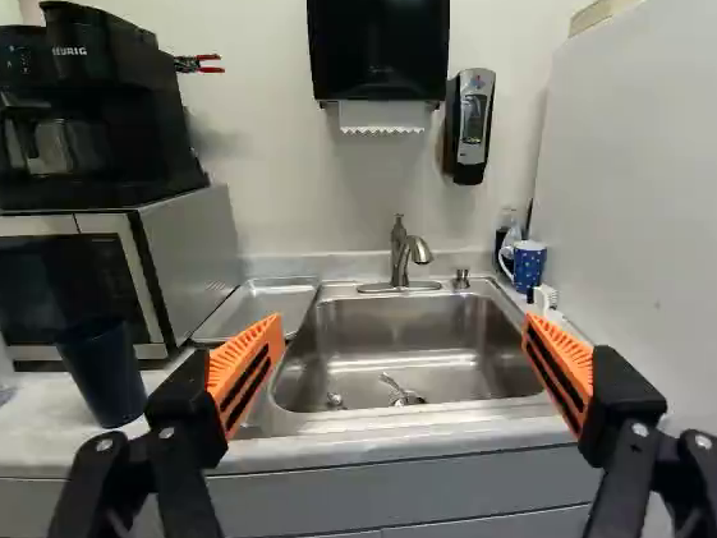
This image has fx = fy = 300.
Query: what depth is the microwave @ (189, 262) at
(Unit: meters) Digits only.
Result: 0.665
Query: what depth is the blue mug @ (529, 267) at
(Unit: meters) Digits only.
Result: 0.863
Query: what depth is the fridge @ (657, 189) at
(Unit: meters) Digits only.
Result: 0.507
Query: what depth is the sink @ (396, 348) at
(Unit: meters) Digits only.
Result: 0.926
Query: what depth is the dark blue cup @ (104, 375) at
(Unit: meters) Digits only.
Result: 0.447
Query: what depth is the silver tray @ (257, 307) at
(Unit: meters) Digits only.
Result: 0.834
